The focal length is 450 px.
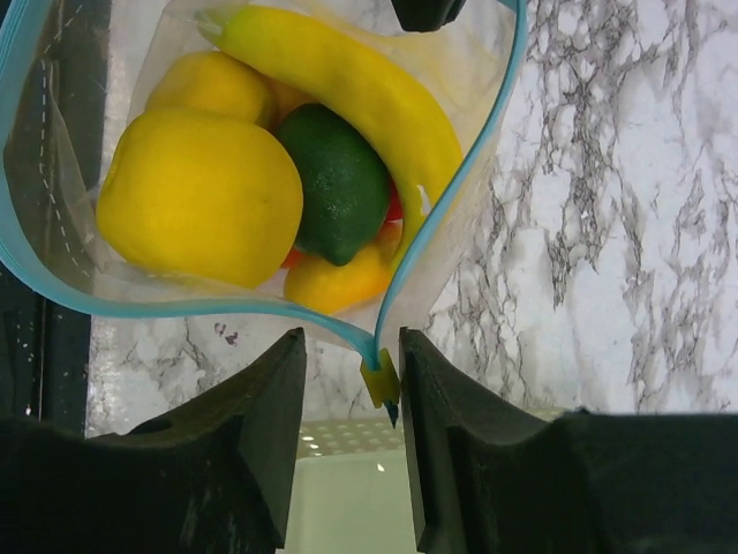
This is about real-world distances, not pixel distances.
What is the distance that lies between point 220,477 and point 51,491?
0.104ft

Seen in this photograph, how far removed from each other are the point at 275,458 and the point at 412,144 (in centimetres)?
15.0

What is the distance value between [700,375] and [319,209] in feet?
1.575

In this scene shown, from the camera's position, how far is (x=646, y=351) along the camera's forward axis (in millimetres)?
454

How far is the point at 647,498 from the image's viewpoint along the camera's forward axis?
3.0 centimetres

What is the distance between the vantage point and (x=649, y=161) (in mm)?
438

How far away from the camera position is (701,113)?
0.454m

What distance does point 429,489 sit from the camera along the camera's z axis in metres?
0.079

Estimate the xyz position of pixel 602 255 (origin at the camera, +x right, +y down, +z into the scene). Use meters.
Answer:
(0.219, -0.024, 0.428)

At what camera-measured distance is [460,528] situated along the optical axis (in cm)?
6.4

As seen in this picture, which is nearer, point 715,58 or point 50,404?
point 50,404

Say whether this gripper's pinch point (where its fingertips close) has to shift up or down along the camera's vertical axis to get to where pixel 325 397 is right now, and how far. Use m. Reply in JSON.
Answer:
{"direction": "down", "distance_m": 0.073}

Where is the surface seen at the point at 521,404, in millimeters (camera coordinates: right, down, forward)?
(137, 114, 412)

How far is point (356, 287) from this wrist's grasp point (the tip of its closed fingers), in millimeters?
102

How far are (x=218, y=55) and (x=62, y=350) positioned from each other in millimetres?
224

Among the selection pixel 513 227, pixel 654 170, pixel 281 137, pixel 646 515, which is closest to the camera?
pixel 646 515

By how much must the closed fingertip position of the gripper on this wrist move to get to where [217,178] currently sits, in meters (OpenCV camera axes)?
(-0.048, -0.055, 0.008)

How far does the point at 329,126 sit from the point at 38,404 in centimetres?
27.1

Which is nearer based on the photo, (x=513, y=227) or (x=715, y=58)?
(x=513, y=227)

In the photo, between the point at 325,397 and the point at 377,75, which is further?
the point at 325,397

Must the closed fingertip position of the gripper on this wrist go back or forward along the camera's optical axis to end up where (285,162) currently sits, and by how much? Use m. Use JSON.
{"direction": "forward", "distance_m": 0.034}

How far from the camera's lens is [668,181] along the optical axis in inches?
17.59

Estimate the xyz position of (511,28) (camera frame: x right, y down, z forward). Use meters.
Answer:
(0.119, -0.216, 0.383)

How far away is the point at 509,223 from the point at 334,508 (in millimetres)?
280

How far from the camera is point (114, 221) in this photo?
160mm

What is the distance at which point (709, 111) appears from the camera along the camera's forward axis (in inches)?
18.01

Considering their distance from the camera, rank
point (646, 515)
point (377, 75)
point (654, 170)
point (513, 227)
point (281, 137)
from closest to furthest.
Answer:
point (646, 515), point (377, 75), point (281, 137), point (513, 227), point (654, 170)
